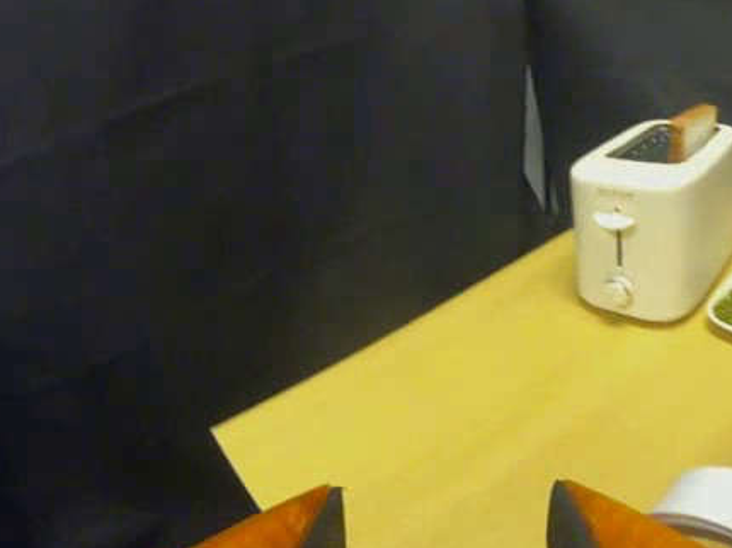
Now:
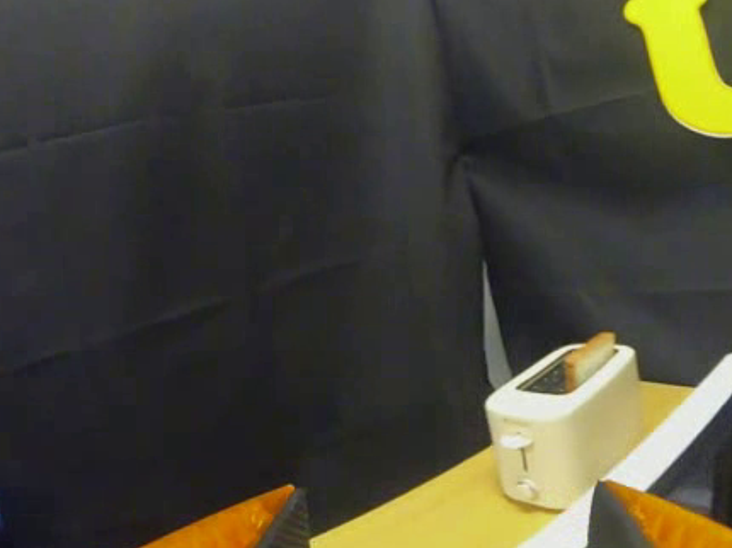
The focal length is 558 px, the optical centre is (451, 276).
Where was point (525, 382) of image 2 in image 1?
[616, 149]
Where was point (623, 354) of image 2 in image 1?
[726, 133]
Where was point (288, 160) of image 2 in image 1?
out of view
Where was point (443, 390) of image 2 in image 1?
[478, 182]
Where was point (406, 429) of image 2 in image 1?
[436, 229]
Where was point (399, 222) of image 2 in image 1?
out of view
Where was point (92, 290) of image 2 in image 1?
[66, 77]
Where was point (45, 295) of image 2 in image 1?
[9, 91]
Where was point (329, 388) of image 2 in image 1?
[348, 185]
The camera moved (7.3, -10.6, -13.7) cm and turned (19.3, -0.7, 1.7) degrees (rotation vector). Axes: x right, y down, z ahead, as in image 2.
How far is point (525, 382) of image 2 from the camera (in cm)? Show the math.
Same point in image 1: (616, 149)
Lens distortion: too large to triangulate
Depth ≈ 63.8 cm
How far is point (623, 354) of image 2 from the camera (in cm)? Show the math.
Same point in image 1: (726, 133)
Lens distortion: too large to triangulate
Depth ≈ 67.3 cm
